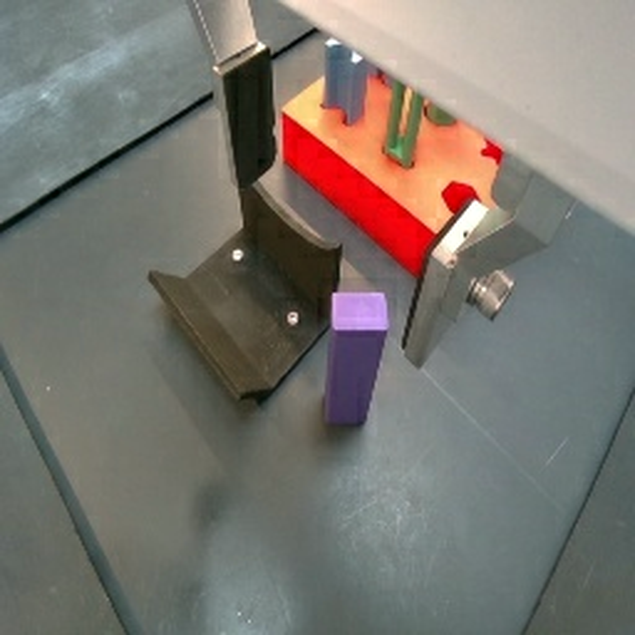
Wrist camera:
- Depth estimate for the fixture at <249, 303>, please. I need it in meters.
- 0.343 meters
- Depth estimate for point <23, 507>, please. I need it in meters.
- 0.250 meters
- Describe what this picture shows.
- A robot gripper is held above a dark table with an upright purple block, a black bracket fixed down with screws, and an orange and red board holding coloured pieces.
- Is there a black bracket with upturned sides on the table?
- Yes, a black bracket with upturned sides sits on the table.
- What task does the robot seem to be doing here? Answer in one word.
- Assembly
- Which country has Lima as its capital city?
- Lima is the capital of Peru.
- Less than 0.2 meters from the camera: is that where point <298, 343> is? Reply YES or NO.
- NO
